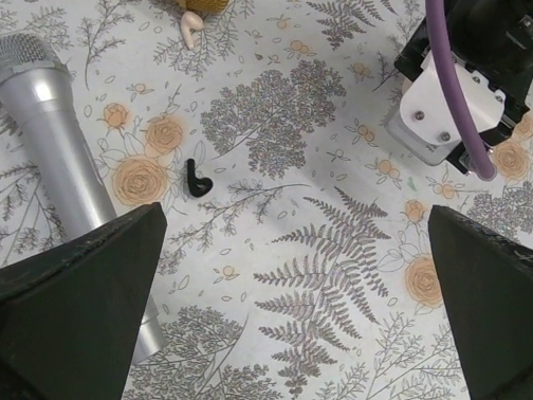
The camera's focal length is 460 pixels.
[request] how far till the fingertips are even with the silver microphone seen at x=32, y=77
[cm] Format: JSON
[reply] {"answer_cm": 14.9}
